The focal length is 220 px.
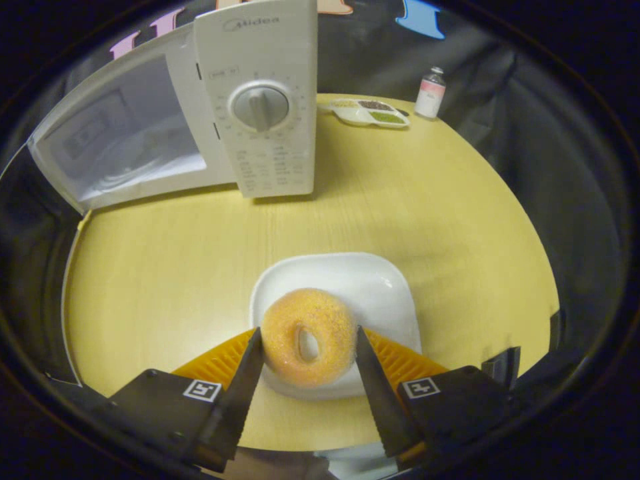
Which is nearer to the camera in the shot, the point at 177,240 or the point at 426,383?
the point at 426,383

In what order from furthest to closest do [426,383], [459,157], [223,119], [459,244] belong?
[459,157]
[459,244]
[223,119]
[426,383]

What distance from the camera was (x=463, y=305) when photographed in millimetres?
182

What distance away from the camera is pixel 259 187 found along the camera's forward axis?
0.704 feet

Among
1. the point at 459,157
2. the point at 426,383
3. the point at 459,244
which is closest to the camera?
the point at 426,383

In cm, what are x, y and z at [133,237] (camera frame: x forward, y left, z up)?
(21.2, 26.0, 0.6)

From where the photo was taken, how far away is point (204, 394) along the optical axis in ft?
0.171

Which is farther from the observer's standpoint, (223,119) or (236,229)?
(236,229)

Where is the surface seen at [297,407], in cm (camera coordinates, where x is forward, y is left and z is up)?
(13.1, 1.7, -16.6)

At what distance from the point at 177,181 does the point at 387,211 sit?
26.7cm

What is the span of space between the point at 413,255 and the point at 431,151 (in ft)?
0.821

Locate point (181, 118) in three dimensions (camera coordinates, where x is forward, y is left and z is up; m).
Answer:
(0.171, 0.161, 0.166)

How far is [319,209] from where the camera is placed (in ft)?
0.788

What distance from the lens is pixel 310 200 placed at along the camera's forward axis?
0.810 feet

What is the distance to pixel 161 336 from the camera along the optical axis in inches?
6.01

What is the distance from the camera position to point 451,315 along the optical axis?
17.7cm

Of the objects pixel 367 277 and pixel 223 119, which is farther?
pixel 367 277

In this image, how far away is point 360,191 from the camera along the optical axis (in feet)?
0.842

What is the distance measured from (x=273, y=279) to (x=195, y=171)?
6.85 inches

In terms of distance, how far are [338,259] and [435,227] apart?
0.132 metres

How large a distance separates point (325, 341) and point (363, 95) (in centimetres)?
64.9

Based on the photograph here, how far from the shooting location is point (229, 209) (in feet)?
0.784

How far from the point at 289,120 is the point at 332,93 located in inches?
19.20
